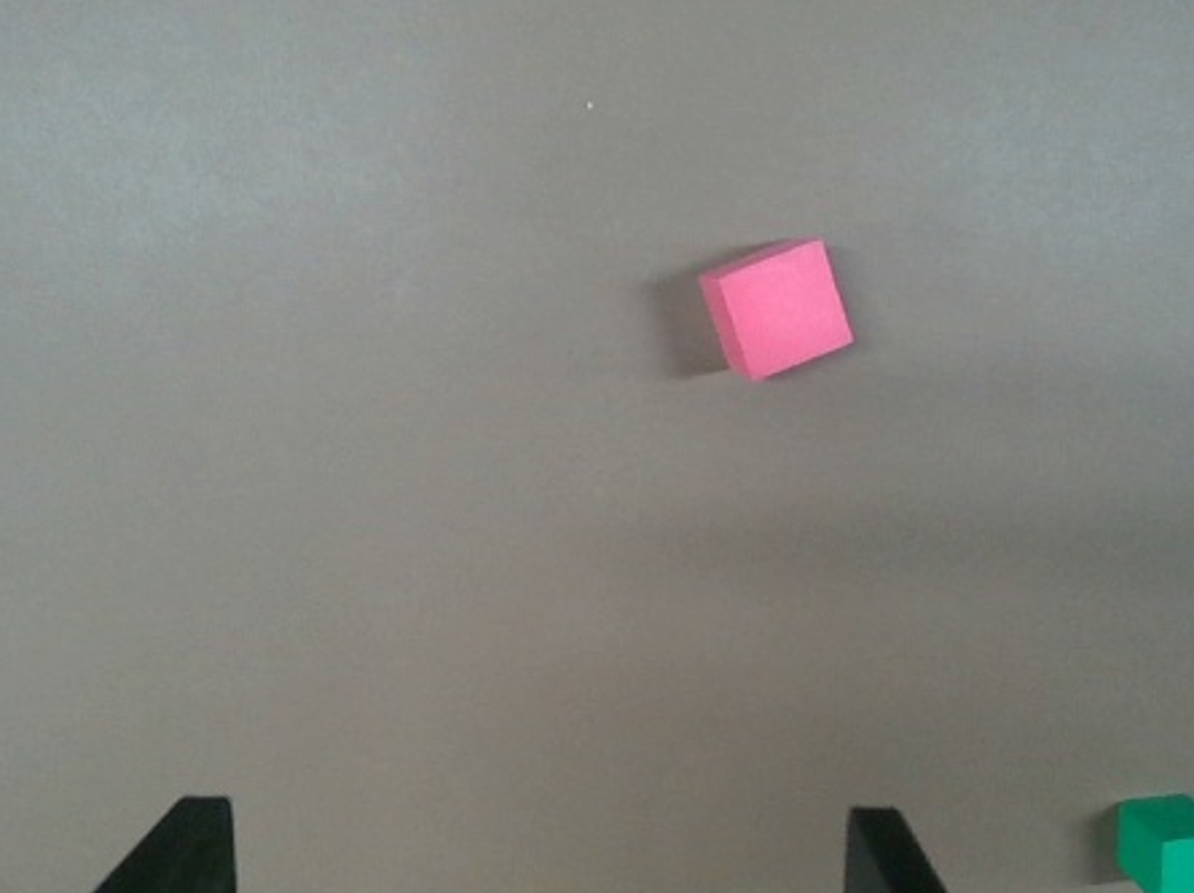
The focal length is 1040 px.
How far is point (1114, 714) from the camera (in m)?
0.69
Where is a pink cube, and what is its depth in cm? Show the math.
Location: (774, 301)
Edges: (718, 328), (835, 289)
Size in the image = sqrt((835 - 718)^2 + (328 - 289)^2) = 123 px
Real size: about 6.6 cm
Depth = focal length * real size / size in the image = 1040 * 6.6 / 123 = 55.8 cm
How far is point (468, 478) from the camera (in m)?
0.62
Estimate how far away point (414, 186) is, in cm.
58.5
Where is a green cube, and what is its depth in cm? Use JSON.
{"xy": [1173, 848], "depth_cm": 66.3}
